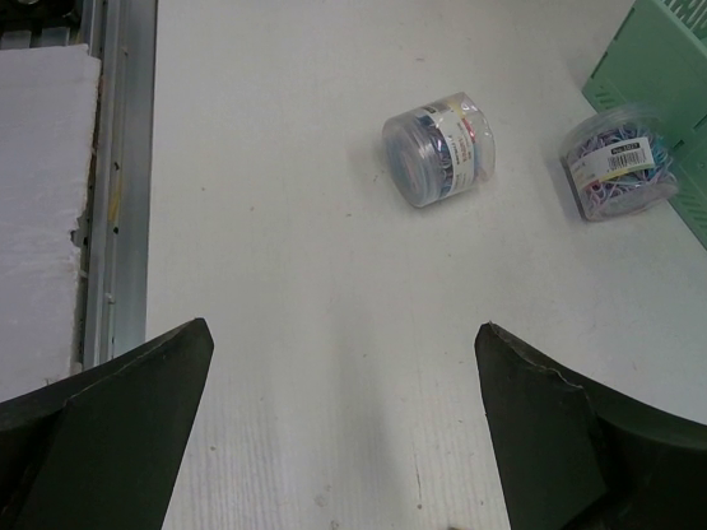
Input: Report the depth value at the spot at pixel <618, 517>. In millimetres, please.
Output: 67 millimetres or so.
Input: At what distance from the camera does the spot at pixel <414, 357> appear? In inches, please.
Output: The depth is 11.9 inches.
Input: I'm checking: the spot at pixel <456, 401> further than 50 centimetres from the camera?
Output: nope
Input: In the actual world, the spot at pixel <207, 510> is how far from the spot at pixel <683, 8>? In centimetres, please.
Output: It's about 43.6 centimetres.
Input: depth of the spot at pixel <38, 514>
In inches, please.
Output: Somewhere near 2.8 inches.
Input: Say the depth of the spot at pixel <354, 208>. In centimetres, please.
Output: The camera is 34.0 centimetres from the spot at pixel <354, 208>.
